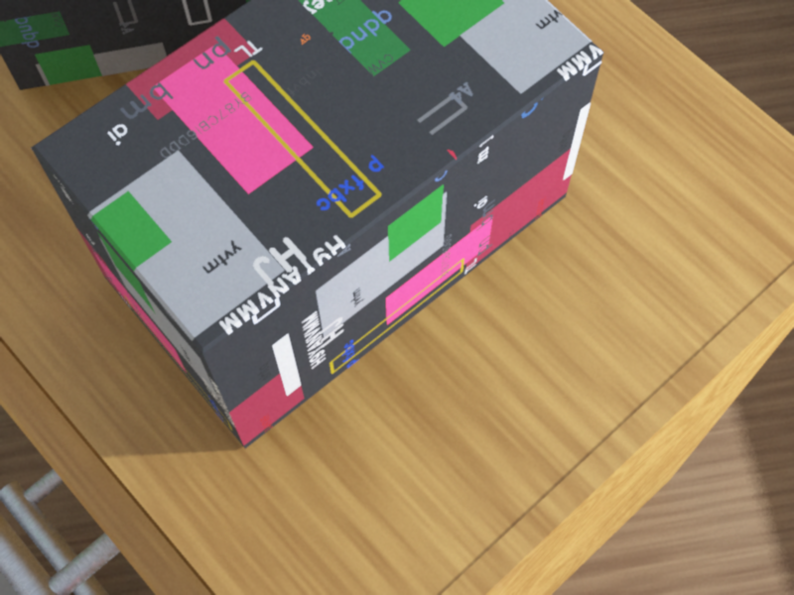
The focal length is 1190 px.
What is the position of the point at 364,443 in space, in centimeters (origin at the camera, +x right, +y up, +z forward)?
(-0.9, -4.0, 32.1)

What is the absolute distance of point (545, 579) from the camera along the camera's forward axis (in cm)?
45.7

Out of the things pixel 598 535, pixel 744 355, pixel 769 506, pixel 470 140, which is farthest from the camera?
pixel 769 506

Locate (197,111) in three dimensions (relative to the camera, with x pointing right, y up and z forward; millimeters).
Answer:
(-46, 43, 275)

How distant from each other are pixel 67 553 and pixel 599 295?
11.80 inches

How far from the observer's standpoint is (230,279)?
25.9 centimetres

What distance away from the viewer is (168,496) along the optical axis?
0.316m

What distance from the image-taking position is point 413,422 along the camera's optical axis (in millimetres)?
323

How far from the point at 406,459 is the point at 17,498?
281 millimetres

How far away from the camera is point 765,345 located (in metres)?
0.387

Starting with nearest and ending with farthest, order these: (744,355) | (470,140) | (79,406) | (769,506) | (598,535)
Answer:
(470,140) → (79,406) → (744,355) → (598,535) → (769,506)

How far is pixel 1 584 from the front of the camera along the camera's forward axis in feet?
1.815

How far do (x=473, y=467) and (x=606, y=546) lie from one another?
1.023 feet

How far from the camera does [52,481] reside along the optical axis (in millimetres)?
540

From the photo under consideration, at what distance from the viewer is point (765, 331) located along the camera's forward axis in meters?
0.341

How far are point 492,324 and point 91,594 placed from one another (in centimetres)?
27.2

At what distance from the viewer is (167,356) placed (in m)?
0.331

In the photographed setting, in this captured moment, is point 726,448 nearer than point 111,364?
No

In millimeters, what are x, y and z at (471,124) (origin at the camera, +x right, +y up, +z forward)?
(17, 40, 274)

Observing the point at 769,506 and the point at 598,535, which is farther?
the point at 769,506

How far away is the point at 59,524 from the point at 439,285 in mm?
360

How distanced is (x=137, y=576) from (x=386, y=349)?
0.325 metres

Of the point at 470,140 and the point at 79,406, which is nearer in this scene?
the point at 470,140
